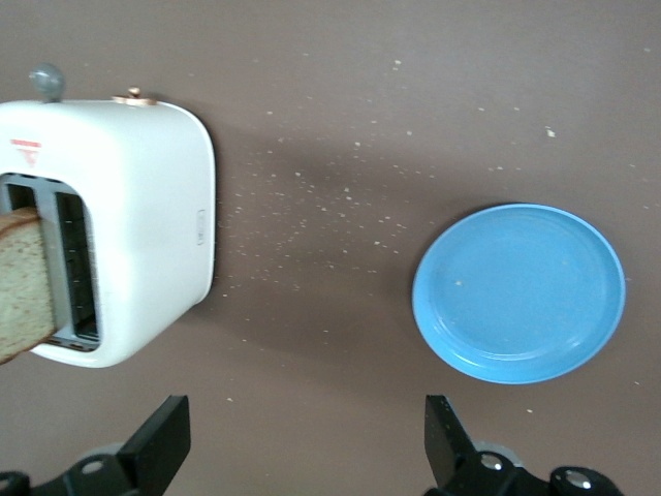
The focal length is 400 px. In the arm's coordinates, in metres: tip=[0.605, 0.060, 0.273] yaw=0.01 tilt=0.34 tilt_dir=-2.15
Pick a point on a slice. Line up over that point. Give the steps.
Slice: at (26, 305)
Where the gripper would land: (374, 216)
Gap right in the image ~ -0.256 m
Gap up in the image ~ -0.030 m
Image right, in the arm's axes = (cos(yaw), sin(yaw)) = (cos(0.01), sin(0.01)) = (1.000, 0.010)
Image up, in the arm's axes = (-sin(yaw), cos(yaw)) = (-0.010, 1.000)
Move = gap right * image right + gap up * image up = -0.256 * (1.000, 0.010) + (-0.030) * (-0.010, 1.000) = (-0.256, -0.033) m
Target = tip + move = (0.605, 0.060) + (-0.256, -0.033) = (0.349, 0.027) m
Distance to move = sqrt((-0.256)**2 + (-0.033)**2) = 0.258 m
Lined up to begin with (within 0.02 m)? 0.258 >= 0.02, so no
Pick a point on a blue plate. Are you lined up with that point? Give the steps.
Blue plate: at (520, 289)
Where the gripper would land: (374, 216)
Gap right in the image ~ 0.152 m
Gap up in the image ~ -0.071 m
Image right, in the arm's axes = (cos(yaw), sin(yaw)) = (cos(0.01), sin(0.01)) = (1.000, 0.010)
Image up, in the arm's axes = (-sin(yaw), cos(yaw)) = (-0.010, 1.000)
Move = gap right * image right + gap up * image up = 0.152 * (1.000, 0.010) + (-0.071) * (-0.010, 1.000) = (0.153, -0.069) m
Target = tip + move = (0.605, 0.060) + (0.153, -0.069) = (0.758, -0.009) m
Distance to move = sqrt(0.153**2 + (-0.069)**2) = 0.168 m
Lined up (within 0.02 m)? 0.168 >= 0.02, so no
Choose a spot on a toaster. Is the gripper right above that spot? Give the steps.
Toaster: at (116, 173)
Where the gripper would land: (374, 216)
Gap right in the image ~ -0.173 m
Gap up in the image ~ 0.069 m
Image right, in the arm's axes = (cos(yaw), sin(yaw)) = (cos(0.01), sin(0.01)) = (1.000, 0.010)
Image up, in the arm's axes = (-sin(yaw), cos(yaw)) = (-0.010, 1.000)
Move = gap right * image right + gap up * image up = -0.173 * (1.000, 0.010) + 0.069 * (-0.010, 1.000) = (-0.174, 0.067) m
Target = tip + move = (0.605, 0.060) + (-0.174, 0.067) = (0.431, 0.127) m
Distance to move = sqrt((-0.174)**2 + 0.067**2) = 0.186 m
Lined up (within 0.02 m)? 0.186 >= 0.02, so no
